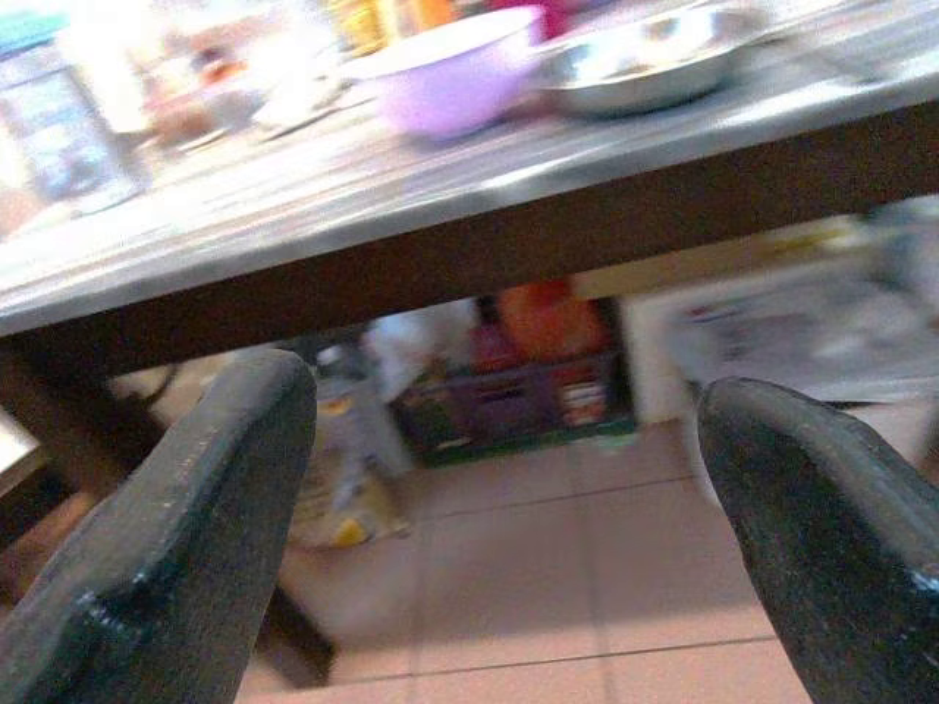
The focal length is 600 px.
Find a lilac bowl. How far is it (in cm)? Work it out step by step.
Location: (448, 79)
Edge pixels: (379, 107), (538, 50)
Apparent span = √((538 - 379)² + (107 - 50)²) = 169 px
True span ≈ 12.1 cm
Distance = focal length × true span / apparent span = 600 × 12.1 / 169 = 43.0 cm
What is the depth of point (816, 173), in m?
0.349
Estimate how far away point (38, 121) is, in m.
0.551
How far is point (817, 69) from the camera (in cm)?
37.5
